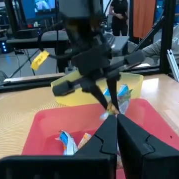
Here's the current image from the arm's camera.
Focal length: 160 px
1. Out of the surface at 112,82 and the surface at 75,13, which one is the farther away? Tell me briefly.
The surface at 112,82.
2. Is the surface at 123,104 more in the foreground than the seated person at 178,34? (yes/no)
Yes
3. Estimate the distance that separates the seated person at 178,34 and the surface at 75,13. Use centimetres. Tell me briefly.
roughly 165.8 centimetres
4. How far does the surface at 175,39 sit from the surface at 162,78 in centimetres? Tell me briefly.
Close to 114.2 centimetres.
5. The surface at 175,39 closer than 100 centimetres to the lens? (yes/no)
No
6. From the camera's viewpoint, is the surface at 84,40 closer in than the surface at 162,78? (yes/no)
Yes
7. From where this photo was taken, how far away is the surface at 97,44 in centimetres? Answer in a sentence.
It's 28.0 centimetres away.
